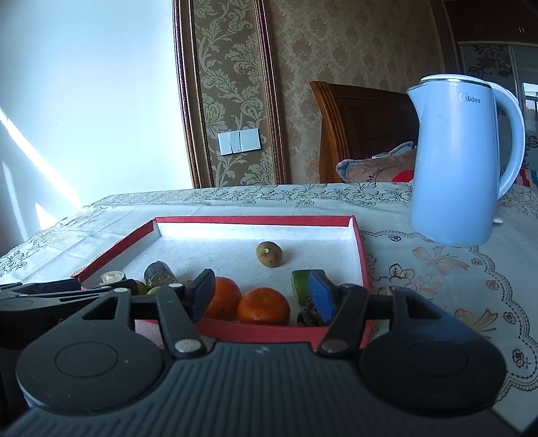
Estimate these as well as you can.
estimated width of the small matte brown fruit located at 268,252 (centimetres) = 3.1
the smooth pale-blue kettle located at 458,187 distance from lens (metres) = 0.255
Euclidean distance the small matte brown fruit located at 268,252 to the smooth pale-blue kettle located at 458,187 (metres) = 0.267
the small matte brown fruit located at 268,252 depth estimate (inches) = 11.2
